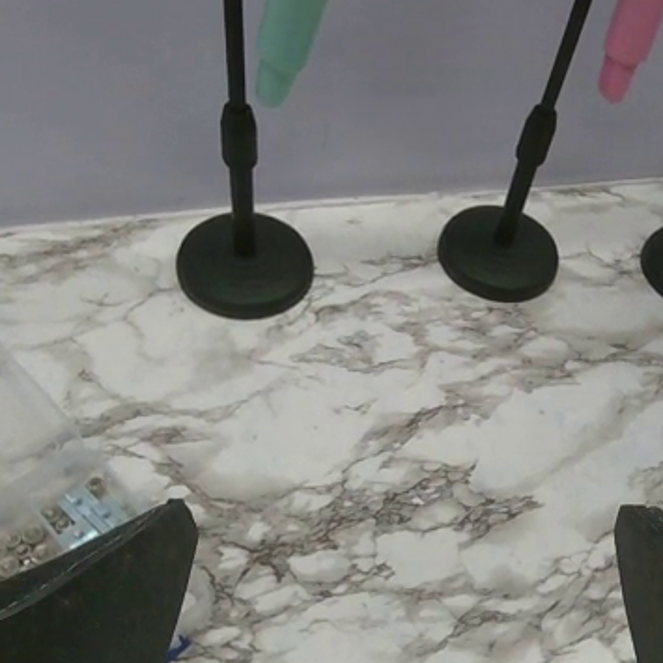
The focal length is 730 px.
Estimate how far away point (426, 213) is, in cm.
68.3
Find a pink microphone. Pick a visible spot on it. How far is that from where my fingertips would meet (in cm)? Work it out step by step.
Where the fingertips would meet: at (408, 527), depth: about 14.9 cm
Pink microphone: at (628, 19), depth: about 47.2 cm
Ahead = object depth - fingertip depth = 47.2 - 14.9 = 32.3 cm
Right of the fingertips: about 12.9 cm
Down from the fingertips: about -28.9 cm
Distance = sqrt(ahead^2 + right^2 + down^2) = sqrt(32.3^2 + 12.9^2 + (-28.9)^2) = 45.2 cm
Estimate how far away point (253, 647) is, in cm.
44.9
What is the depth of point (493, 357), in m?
0.604
